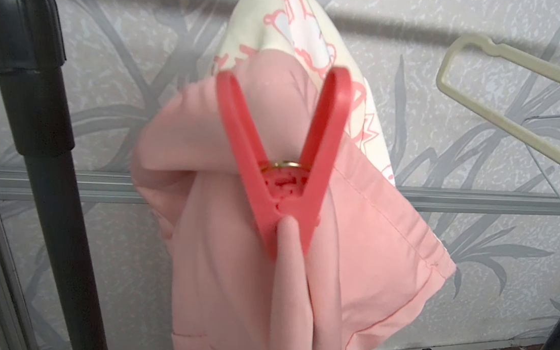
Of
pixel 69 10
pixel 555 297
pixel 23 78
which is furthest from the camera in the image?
pixel 555 297

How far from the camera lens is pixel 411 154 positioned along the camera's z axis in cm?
56.8

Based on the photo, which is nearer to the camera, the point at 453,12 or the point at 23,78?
the point at 23,78

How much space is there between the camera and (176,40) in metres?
0.446

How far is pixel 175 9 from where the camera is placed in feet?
1.415

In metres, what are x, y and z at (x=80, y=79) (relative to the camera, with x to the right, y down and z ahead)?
(-0.245, -0.110, 0.450)

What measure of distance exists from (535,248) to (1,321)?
3.302 ft

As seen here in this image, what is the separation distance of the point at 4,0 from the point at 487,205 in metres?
0.677

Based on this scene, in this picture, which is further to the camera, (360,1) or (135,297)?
(135,297)

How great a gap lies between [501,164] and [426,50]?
0.889 feet

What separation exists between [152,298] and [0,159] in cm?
29.4

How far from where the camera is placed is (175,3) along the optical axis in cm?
42.9

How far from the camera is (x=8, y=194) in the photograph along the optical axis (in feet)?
1.524

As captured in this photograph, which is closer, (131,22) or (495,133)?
(131,22)

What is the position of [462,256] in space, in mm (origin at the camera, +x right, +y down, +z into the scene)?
(388, 163, 689)

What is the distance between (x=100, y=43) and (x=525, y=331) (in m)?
1.082

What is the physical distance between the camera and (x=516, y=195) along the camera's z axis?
614mm

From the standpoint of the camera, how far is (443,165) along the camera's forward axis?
0.586 m

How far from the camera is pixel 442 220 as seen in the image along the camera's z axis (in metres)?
0.639

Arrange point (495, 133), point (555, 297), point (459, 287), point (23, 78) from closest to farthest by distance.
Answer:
point (23, 78) < point (495, 133) < point (459, 287) < point (555, 297)

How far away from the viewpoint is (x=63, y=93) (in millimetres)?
192

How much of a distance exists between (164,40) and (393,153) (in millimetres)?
373

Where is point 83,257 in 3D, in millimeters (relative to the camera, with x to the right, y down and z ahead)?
(-128, 52, 235)
